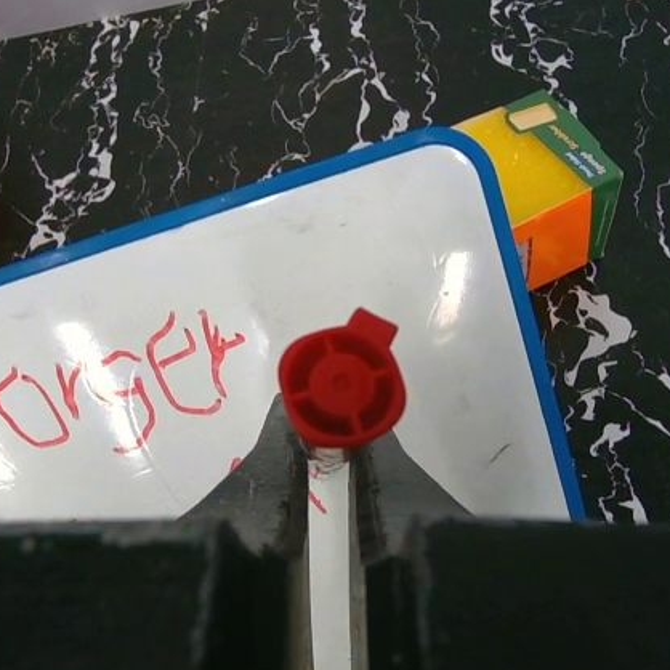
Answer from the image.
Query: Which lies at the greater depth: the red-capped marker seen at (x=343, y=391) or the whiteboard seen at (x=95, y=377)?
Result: the whiteboard
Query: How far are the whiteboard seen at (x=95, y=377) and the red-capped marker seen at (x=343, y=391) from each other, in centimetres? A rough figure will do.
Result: 17 cm
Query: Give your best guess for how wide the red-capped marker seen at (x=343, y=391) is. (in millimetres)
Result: 16 mm
